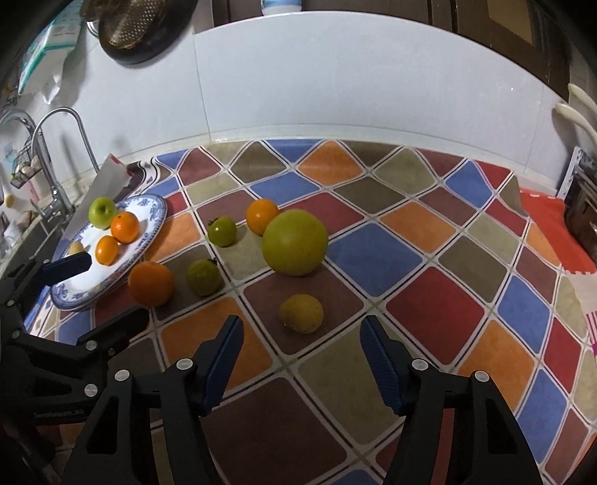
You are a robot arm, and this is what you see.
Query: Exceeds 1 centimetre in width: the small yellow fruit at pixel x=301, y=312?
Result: Yes
